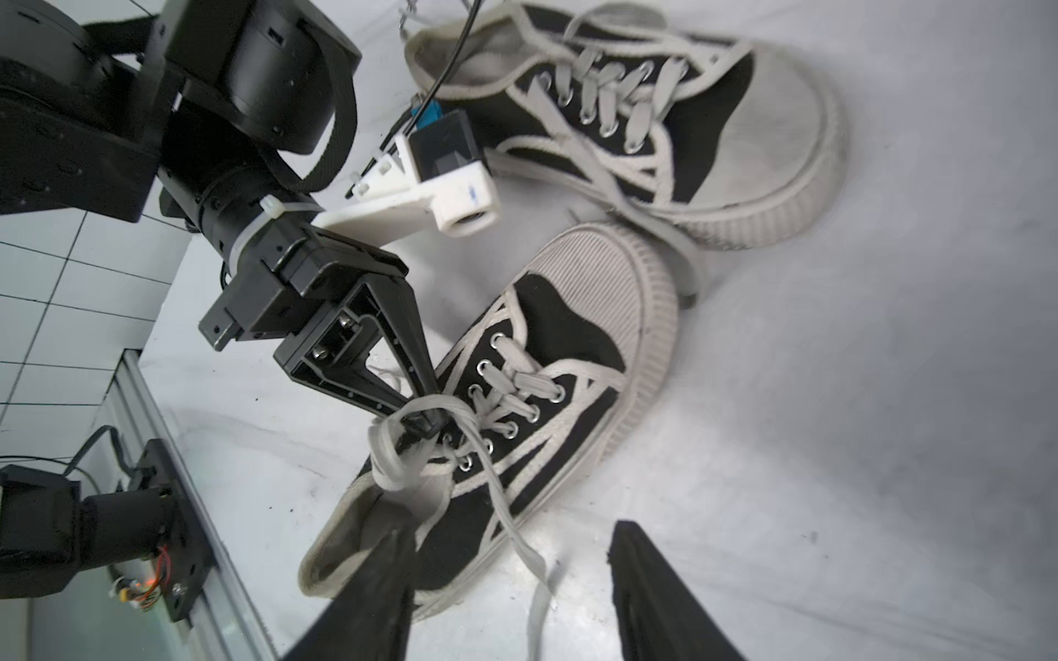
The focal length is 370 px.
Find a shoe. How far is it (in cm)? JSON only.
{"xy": [696, 120], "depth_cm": 17.5}
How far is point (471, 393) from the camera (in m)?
0.199
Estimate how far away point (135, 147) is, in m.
0.156
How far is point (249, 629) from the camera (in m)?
0.310
